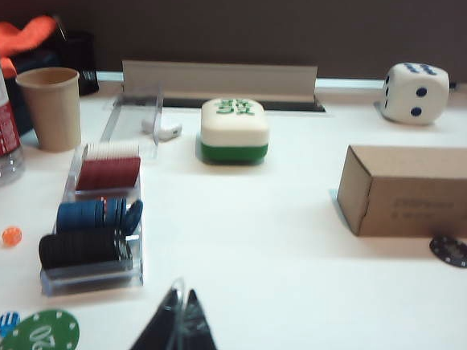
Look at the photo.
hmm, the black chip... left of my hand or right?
right

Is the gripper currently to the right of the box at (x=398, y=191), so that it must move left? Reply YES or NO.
NO.

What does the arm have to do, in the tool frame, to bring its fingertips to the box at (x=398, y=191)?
Right: 17.0 cm, then down: 10.6 cm, then forward: 21.0 cm.

